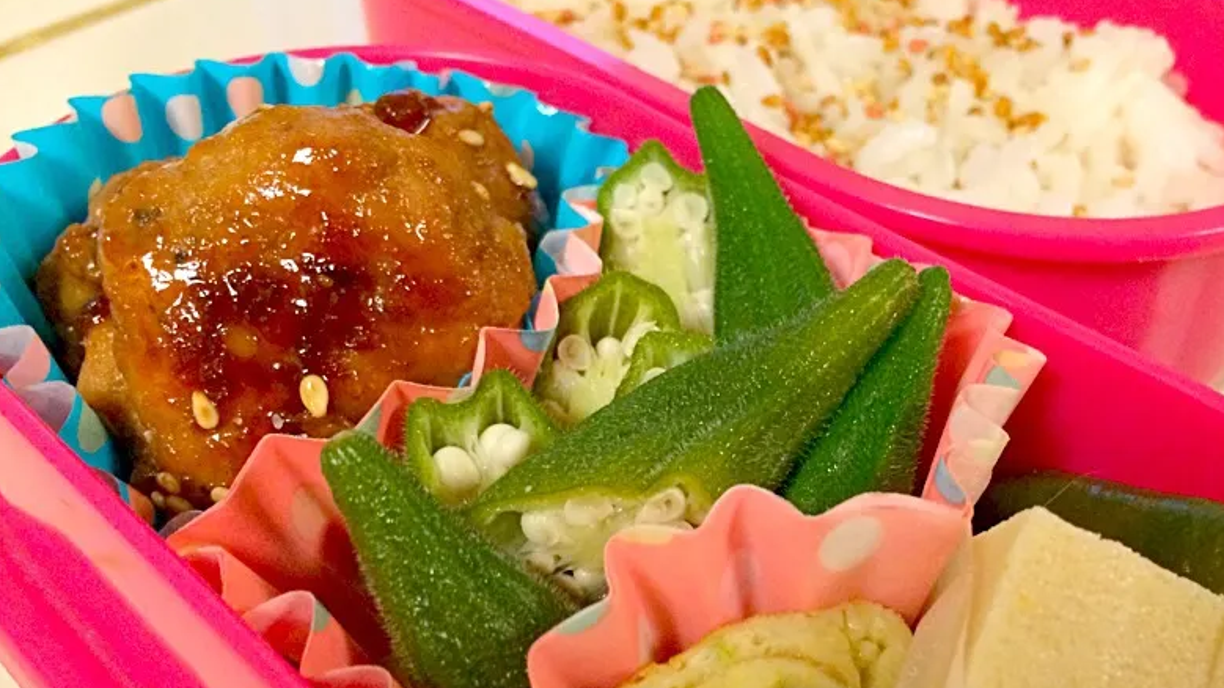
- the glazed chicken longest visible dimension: 0.043 meters
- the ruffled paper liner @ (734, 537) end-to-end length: 0.063 meters
